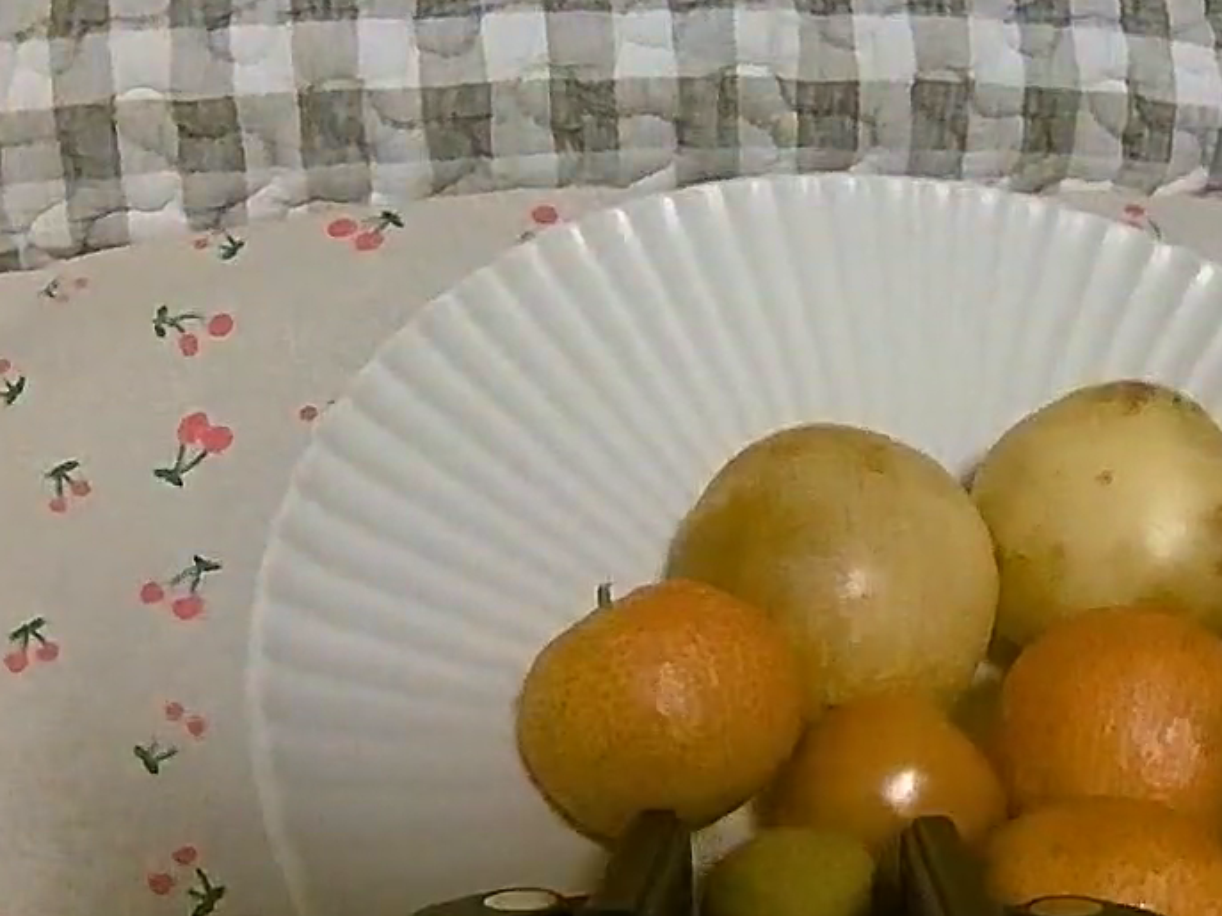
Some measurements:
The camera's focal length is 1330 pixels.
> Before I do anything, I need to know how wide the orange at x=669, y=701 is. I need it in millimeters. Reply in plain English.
The breadth of the orange at x=669, y=701 is about 39 mm.
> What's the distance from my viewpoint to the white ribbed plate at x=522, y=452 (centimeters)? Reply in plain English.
The z-distance from the camera to the white ribbed plate at x=522, y=452 is 21.8 cm.
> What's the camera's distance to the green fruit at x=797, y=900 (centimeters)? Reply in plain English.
From where the picture was taken, the green fruit at x=797, y=900 is about 13.9 cm away.
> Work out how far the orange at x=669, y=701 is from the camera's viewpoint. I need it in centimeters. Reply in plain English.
Seen from the camera, the orange at x=669, y=701 lies at a depth of 16.7 cm.
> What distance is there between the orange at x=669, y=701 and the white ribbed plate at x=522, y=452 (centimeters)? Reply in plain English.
Going straight from the orange at x=669, y=701 to the white ribbed plate at x=522, y=452 covers 6.8 cm.
